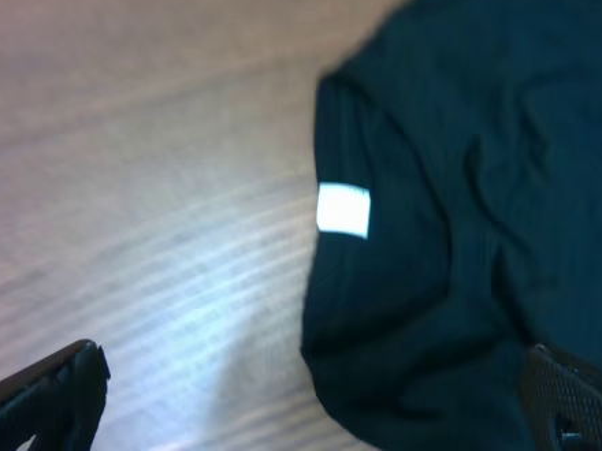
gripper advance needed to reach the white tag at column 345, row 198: 0.184 m
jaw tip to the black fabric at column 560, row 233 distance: 0.247 m
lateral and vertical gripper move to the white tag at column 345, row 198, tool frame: 0.020 m right / 0.042 m down
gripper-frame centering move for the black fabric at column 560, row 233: 0.158 m right / 0.064 m down
